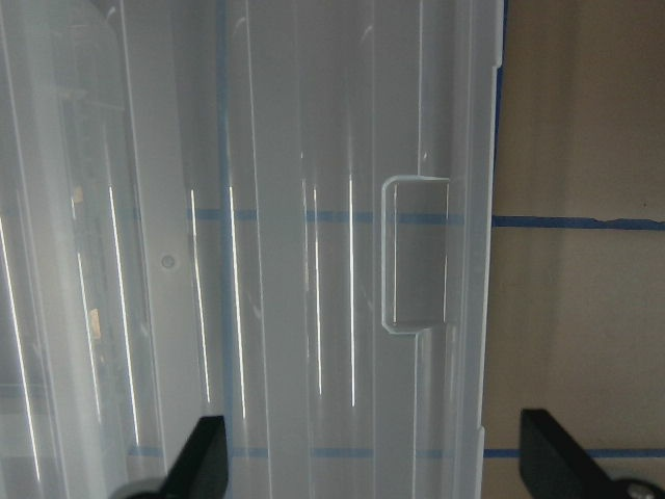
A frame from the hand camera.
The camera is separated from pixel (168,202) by 0.433 m.
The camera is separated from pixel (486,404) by 0.483 m.
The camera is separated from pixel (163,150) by 0.424 m.
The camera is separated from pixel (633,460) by 0.502 m.
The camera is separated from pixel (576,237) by 0.452 m.
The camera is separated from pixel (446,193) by 0.440 m.
